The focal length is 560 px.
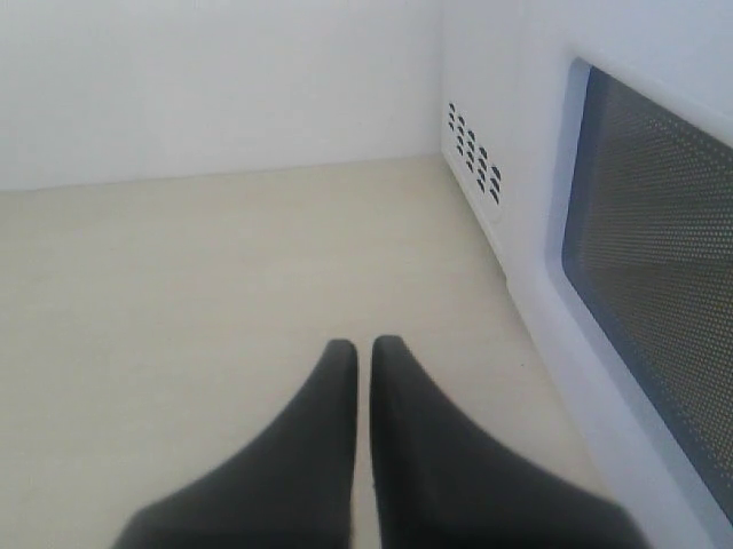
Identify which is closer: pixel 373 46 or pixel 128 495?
pixel 128 495

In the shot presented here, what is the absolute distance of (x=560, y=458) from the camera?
32.3 centimetres

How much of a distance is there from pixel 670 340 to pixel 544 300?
0.122m

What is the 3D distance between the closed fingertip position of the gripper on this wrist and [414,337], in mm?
297

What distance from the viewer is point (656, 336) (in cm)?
25.6

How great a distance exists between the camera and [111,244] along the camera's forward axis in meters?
0.537

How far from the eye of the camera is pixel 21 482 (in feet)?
1.049

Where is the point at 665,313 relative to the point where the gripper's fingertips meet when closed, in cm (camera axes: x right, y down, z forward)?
(13.0, -0.3, 12.9)

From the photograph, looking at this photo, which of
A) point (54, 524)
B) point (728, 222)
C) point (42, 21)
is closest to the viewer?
point (728, 222)

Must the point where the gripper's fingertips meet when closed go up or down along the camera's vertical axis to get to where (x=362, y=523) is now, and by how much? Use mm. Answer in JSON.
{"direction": "down", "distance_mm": 114}

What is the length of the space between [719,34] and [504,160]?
0.769ft

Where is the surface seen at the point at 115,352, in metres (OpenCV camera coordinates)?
(-0.179, 0.075, 0.409)

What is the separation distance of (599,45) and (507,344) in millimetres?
216

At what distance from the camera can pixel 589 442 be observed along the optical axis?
1.055 ft

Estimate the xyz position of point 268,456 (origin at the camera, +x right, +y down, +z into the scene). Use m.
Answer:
(-0.012, 0.026, 0.070)

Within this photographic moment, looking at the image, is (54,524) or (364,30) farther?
(364,30)

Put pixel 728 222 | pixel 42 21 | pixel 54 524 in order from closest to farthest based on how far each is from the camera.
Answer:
pixel 728 222, pixel 54 524, pixel 42 21

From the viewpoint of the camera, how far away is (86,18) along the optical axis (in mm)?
540

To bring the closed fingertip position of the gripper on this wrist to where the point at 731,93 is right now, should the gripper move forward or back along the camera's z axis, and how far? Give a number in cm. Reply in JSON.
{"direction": "forward", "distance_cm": 6.3}

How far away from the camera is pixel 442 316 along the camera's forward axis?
0.433 metres

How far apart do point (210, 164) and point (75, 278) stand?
0.209 metres

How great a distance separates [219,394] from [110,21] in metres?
0.387

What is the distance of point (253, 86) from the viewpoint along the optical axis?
0.598 m

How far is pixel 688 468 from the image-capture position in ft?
0.754

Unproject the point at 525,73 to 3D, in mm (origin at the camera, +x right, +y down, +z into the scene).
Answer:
(101, -110, 356)

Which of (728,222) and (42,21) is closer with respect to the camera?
(728,222)
